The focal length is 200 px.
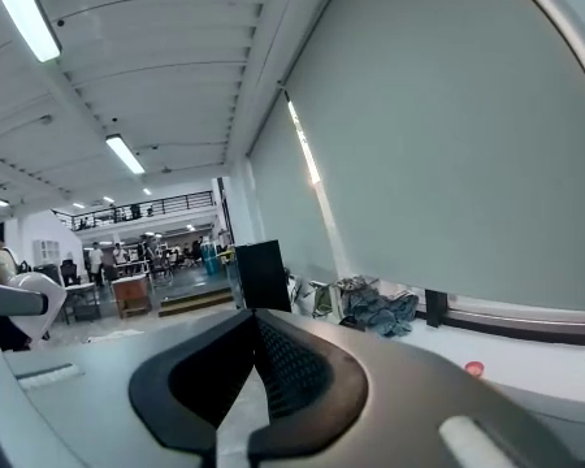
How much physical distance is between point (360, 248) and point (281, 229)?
1.435 meters

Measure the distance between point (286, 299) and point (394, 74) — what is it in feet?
5.978

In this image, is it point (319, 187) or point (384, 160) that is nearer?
point (384, 160)

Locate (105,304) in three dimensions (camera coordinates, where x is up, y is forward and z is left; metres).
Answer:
(-1.861, 3.314, 4.308)

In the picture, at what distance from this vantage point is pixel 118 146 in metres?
1.703

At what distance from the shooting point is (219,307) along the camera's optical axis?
3.367 m

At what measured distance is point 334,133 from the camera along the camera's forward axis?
1348mm

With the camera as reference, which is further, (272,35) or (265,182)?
(265,182)

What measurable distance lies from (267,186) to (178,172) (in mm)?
2321

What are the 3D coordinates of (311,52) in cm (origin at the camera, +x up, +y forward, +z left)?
(143.1, 121.6, -21.8)

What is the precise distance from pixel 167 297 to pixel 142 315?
697 mm

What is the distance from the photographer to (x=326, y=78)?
120.7cm

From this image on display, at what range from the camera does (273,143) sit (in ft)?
7.568

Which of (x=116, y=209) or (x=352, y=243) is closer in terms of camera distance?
(x=352, y=243)

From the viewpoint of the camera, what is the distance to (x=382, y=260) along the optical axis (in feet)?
4.227

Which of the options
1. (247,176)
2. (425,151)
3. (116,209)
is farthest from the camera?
(116,209)

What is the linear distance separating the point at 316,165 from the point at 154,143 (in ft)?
8.793

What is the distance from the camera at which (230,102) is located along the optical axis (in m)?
2.183

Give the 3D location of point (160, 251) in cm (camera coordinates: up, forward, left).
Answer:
(-54.2, 448.1, 345.7)

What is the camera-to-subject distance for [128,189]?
3203mm

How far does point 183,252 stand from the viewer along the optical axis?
15.698 ft

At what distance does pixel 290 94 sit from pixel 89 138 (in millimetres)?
2771

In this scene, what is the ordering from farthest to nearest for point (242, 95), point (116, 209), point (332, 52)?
point (116, 209), point (242, 95), point (332, 52)
